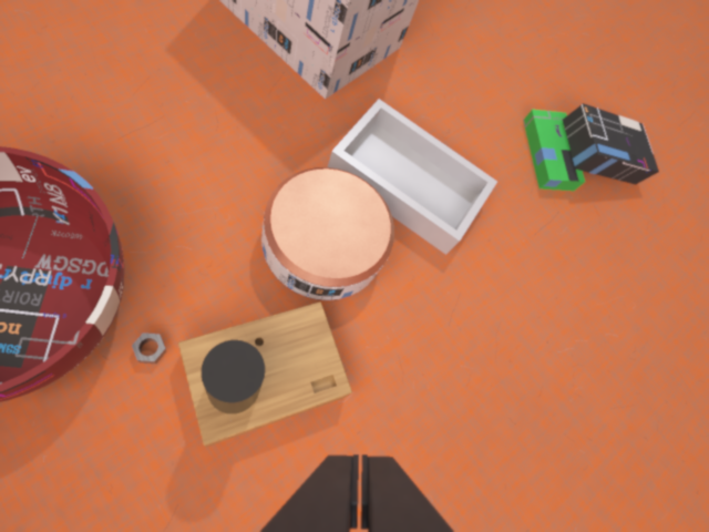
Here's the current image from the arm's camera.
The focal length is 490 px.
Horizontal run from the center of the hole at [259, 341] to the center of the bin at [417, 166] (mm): 169
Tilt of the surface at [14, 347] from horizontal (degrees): 0
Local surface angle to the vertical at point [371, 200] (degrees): 89
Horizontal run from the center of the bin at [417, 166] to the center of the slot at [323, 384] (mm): 170
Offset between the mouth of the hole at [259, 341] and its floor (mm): 5
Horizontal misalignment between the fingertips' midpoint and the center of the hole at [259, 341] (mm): 72
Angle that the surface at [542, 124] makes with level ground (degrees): 1
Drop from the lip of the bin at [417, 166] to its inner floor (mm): 18
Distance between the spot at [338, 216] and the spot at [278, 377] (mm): 106
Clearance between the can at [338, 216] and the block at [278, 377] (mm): 8
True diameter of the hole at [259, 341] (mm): 5
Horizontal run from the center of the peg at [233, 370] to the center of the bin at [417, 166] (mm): 197
